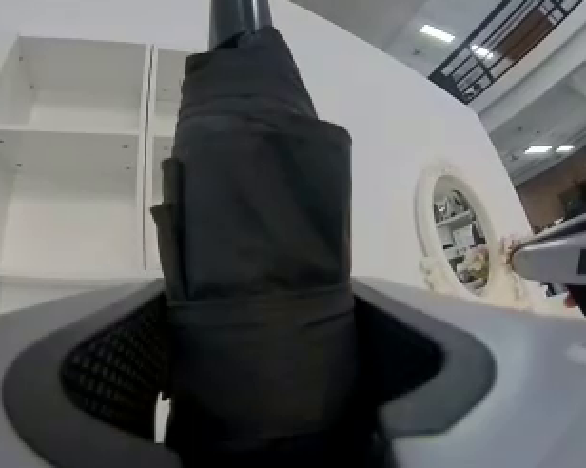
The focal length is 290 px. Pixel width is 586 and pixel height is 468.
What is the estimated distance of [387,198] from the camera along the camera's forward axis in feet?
3.910

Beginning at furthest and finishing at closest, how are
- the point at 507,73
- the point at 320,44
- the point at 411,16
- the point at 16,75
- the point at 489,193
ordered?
the point at 411,16 > the point at 507,73 > the point at 489,193 > the point at 320,44 > the point at 16,75

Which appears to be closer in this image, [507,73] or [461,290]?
[461,290]

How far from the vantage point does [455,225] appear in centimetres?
138.3

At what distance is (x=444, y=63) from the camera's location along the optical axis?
4.153 m

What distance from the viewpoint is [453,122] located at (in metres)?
1.723

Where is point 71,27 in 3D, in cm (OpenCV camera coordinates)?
(-87.3, -75.2, 71.6)

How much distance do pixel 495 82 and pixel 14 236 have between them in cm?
495.2

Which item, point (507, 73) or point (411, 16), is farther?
point (411, 16)

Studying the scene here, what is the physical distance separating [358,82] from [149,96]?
116.6cm

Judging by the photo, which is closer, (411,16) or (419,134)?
(419,134)

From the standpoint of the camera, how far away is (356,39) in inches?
61.05

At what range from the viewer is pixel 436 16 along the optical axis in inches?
191.77

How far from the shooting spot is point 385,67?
1565 mm

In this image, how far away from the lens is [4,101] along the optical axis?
47.0cm

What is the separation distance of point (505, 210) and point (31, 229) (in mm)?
2284

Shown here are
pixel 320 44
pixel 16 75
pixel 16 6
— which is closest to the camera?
pixel 16 75

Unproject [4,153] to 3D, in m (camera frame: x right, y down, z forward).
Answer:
(-0.718, -0.147, 0.493)

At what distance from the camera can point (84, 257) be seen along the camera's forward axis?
662 mm

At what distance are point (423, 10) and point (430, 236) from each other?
6.232m

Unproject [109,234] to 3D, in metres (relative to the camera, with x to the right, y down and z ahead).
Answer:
(-0.492, 0.027, 0.703)

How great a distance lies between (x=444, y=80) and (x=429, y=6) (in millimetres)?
2114

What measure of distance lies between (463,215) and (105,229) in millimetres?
1569
